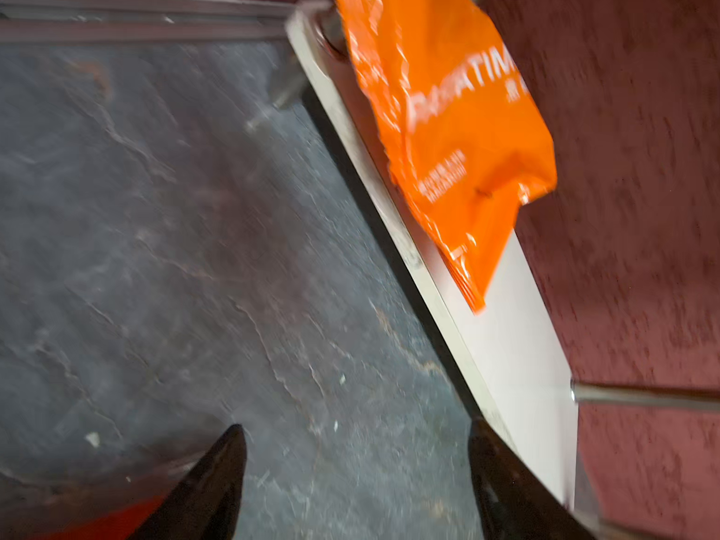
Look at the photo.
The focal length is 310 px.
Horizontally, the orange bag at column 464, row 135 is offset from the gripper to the right.
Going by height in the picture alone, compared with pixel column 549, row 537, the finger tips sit higher.
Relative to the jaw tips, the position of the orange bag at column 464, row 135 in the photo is higher.
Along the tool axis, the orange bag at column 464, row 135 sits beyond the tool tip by 15.6 cm.
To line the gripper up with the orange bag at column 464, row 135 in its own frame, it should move 7.3 cm to the right and 6.4 cm up.
